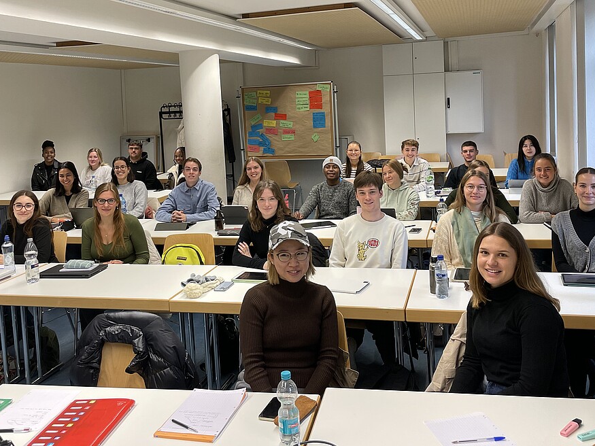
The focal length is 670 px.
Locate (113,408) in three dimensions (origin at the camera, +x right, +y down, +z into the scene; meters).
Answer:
(-0.67, 0.67, 2.43)

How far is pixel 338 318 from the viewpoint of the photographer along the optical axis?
3069 millimetres

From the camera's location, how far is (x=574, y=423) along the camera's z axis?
2128 mm

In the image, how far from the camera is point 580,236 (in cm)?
441

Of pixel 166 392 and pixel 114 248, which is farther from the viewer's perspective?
pixel 114 248

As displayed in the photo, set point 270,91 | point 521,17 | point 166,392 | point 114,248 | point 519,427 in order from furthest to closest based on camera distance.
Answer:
point 270,91 > point 521,17 > point 114,248 > point 166,392 > point 519,427

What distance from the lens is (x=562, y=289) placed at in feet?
11.9

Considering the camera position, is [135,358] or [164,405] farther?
[135,358]

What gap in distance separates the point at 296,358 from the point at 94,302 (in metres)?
1.57

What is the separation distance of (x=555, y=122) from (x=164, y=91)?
24.2 feet

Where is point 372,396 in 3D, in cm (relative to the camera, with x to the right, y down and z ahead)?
(28, 64, 247)

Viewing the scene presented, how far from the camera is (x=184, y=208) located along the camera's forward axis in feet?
23.5

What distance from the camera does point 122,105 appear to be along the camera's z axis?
13394 millimetres

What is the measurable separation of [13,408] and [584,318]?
252 cm

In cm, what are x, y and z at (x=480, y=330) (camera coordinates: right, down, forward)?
(76, 45, 277)

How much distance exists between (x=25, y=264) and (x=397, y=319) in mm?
2616

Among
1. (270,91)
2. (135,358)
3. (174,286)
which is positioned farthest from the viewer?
(270,91)

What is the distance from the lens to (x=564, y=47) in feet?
27.4

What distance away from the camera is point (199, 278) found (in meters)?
4.11

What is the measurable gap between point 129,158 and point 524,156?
6276 millimetres

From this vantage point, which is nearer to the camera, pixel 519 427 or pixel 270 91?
pixel 519 427

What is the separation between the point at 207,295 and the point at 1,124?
300 inches

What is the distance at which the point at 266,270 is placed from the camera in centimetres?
441
